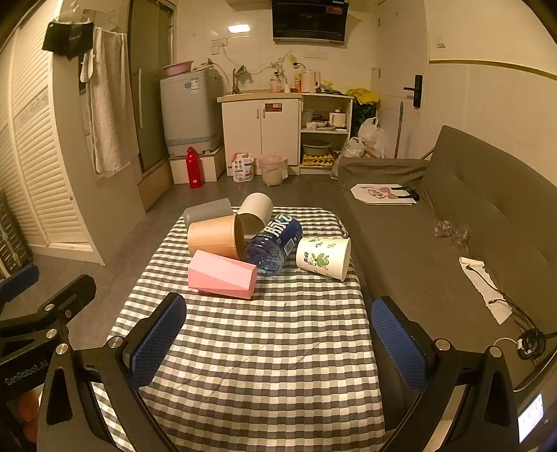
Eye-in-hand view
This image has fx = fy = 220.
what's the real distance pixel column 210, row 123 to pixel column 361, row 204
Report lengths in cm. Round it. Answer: 153 cm
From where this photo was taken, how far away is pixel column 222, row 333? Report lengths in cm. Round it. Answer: 28 cm
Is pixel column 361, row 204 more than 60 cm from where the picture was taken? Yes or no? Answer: Yes
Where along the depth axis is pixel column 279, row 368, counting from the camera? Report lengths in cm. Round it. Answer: 24 cm
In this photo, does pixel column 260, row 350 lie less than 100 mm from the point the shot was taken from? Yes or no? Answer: No
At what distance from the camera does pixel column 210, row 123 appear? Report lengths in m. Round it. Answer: 1.80 m
